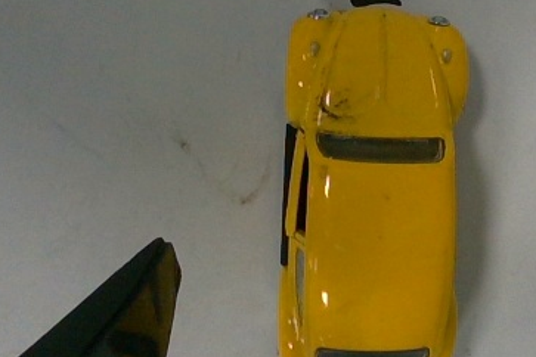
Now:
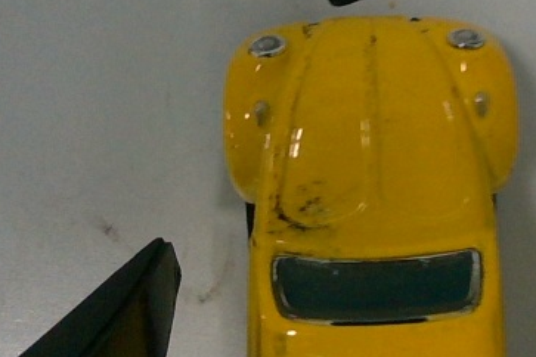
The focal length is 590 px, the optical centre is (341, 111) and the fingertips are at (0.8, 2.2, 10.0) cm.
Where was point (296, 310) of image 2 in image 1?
[332, 155]
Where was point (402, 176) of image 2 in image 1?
[399, 88]
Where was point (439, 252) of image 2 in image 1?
[418, 138]
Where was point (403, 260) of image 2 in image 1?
[397, 139]
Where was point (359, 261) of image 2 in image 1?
[370, 138]
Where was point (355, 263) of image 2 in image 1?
[367, 138]
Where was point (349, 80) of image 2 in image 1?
[369, 33]
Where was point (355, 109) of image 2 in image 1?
[372, 50]
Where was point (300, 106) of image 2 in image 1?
[339, 46]
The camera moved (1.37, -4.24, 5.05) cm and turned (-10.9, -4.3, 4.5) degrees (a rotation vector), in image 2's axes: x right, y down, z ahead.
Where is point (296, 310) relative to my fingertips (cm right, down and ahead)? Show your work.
Match in image 1: (332, 155)
Lens distortion: small
Corrected for the turn = (332, 155) rotated by (10.9, 4.3, -4.5) degrees = (376, 41)
Disparity in y = 41 - 310 = -269 px
Pixels from centre = 41 - 111 = -70 px
Depth = (focal length * move down - pixels from centre * move ahead) / disparity = (590 * (-4.24) - (-70) * 5.05) / (-269) = (-2501.6 - (-353.5)) / (-269) = -2148.1 / (-269) = 8.0 cm
Right of the camera = (x - centre x) * depth / focal length = (296 - 341) * 8.0 / 590 = -0.6 cm
Down from the camera = (y - centre y) * depth / focal length = (310 - 111) * 8.0 / 590 = 2.7 cm
Offset = (right, down, depth) - fingertips = (-0.6, 2.7, 8.0) - (0.8, 2.2, 10.0) = (-1.4, 0.5, -2.0) cm
Is that point where the fingertips would close? yes
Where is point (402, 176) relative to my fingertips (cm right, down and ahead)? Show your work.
Match in image 1: (399, 88)
Lens distortion: small
Corrected for the turn = (399, 88) rotated by (10.9, 4.3, -4.5) degrees = (440, -34)
Disparity in y = -34 - 176 = -210 px
Pixels from centre = -34 - 111 = -145 px
Depth = (focal length * move down - pixels from centre * move ahead) / disparity = (590 * (-4.24) - (-145) * 5.05) / (-210) = (-2501.6 - (-732.25)) / (-210) = -1769.35 / (-210) = 8.4 cm
Right of the camera = (x - centre x) * depth / focal length = (402 - 341) * 8.4 / 590 = 0.9 cm
Down from the camera = (y - centre y) * depth / focal length = (176 - 111) * 8.4 / 590 = 0.9 cm
Offset = (right, down, depth) - fingertips = (0.9, 0.9, 8.4) - (0.8, 2.2, 10.0) = (0.1, -1.3, -1.6) cm
Is that point where the fingertips would close? no
